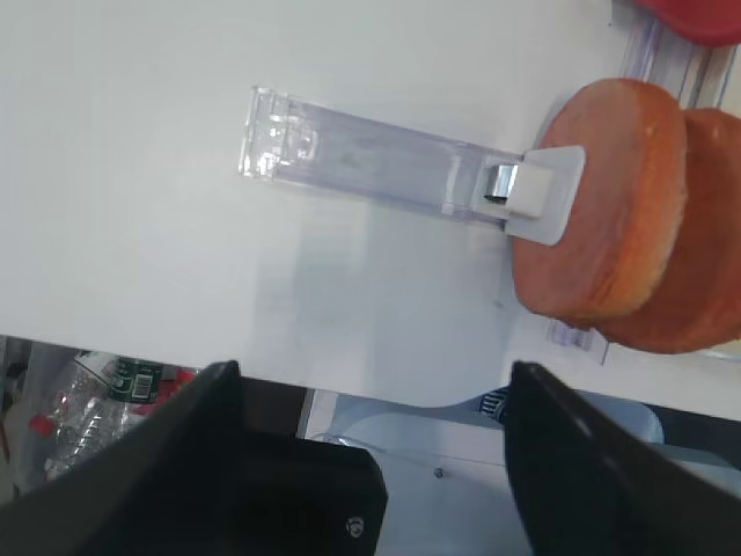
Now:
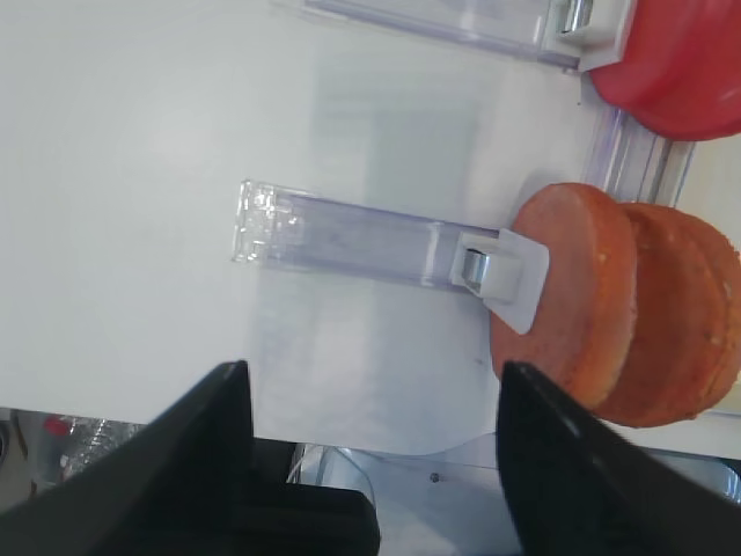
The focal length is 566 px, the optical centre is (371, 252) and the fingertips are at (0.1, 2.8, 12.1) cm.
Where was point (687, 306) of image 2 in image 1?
[734, 206]
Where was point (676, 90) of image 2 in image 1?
out of view
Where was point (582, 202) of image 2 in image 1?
[625, 84]
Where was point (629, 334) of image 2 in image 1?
[678, 216]
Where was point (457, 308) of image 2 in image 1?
[478, 242]
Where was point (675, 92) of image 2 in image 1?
out of view
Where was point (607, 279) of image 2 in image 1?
[654, 153]
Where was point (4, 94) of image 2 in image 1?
out of view
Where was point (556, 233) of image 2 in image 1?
[592, 128]
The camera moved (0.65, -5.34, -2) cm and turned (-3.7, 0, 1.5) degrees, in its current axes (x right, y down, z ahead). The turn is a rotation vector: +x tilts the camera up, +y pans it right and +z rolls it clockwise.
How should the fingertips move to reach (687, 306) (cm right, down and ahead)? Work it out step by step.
Match in image 1: (734, 206)
Lens distortion: small
With the camera's turn undone = (734, 206) rotated by (3.7, 0, -1.5) degrees = (735, 159)
Shift in y = 159 - 306 = -147 px
Pixels from centre = 159 - 252 = -93 px
Depth = (focal length * move down - pixels from centre * move ahead) / shift = (566 * (-5.34) - (-93) * (-2)) / (-147) = (-3022.44 - 186) / (-147) = -3208.44 / (-147) = 21.8 cm
Right of the camera ~ 12.0 cm
Down from the camera ~ 2.0 cm
Offset = (right, down, depth) - fingertips = (12.0, 2.0, 21.8) - (0.1, 2.8, 12.1) = (11.9, -0.8, 9.7) cm
Between the fingers? no
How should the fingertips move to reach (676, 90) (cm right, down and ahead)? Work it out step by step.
Match in image 1: out of view, so can't triangulate
Depth ~ 23.5 cm
Right of the camera ~ 12.5 cm
Down from the camera ~ -6.6 cm
Offset = (right, down, depth) - fingertips = (12.5, -6.6, 23.5) - (0.1, 2.8, 12.1) = (12.4, -9.4, 11.4) cm
Between the fingers? no
